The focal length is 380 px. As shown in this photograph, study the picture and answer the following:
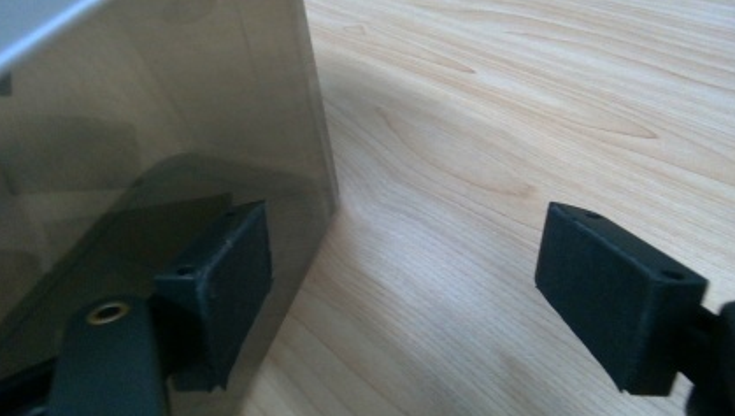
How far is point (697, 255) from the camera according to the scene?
139 millimetres

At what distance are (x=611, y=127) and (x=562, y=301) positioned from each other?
0.131 metres

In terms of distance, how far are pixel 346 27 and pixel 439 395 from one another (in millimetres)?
255

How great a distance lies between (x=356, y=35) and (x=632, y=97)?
0.576 feet

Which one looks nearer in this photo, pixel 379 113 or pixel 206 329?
pixel 206 329

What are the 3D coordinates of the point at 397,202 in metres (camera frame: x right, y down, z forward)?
(0.014, -0.002, 0.175)

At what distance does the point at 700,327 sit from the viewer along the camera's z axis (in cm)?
6.6

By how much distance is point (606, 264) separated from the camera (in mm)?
76

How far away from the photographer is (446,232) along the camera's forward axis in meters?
0.161

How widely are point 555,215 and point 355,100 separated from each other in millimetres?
157

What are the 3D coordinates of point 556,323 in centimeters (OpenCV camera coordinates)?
(6.6, 4.0, 13.2)

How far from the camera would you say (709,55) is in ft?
0.663

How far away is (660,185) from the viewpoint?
15.9cm

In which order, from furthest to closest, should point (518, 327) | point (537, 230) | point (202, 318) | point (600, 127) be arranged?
point (600, 127) → point (537, 230) → point (518, 327) → point (202, 318)

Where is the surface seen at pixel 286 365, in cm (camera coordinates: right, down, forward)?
(-2.9, 5.7, 13.8)

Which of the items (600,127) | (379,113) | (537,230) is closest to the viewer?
(537,230)

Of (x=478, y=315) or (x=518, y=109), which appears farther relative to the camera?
(x=518, y=109)

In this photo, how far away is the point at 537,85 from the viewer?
0.686 ft

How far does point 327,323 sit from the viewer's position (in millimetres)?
145

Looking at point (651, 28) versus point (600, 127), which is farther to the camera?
point (651, 28)

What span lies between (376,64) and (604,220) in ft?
0.630

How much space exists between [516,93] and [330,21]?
15.9 cm

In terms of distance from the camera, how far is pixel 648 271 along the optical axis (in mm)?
67
